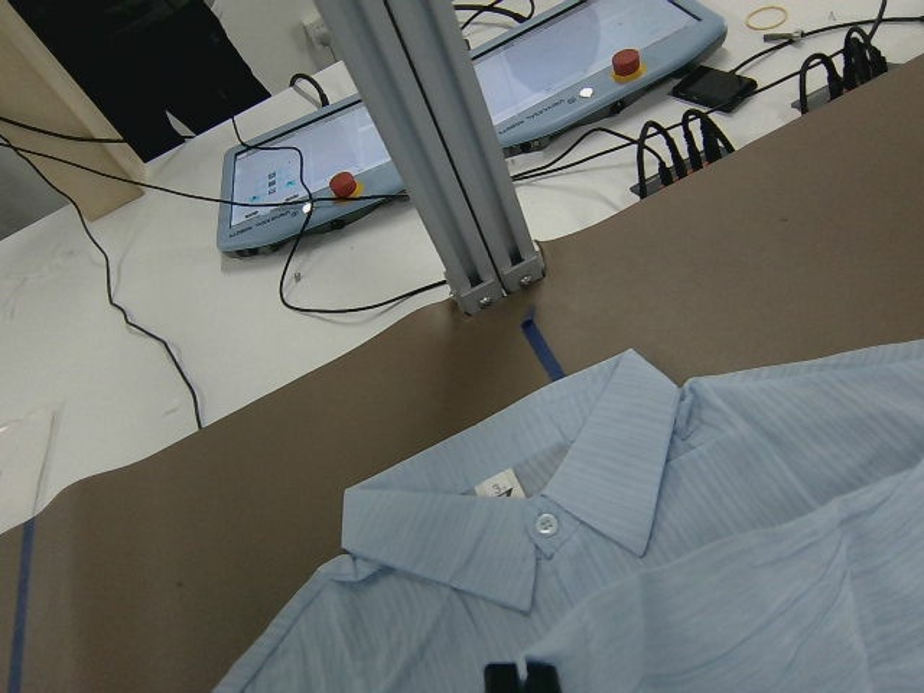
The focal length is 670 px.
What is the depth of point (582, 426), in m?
0.403
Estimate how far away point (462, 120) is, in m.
0.375
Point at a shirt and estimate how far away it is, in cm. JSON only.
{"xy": [640, 469], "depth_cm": 37.1}
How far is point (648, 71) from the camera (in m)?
0.717
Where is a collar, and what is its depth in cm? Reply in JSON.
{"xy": [412, 523], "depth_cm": 39.8}
